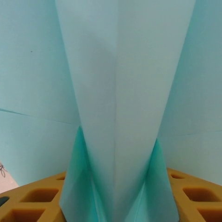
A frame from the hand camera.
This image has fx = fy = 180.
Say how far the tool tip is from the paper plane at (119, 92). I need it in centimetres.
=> 5.0
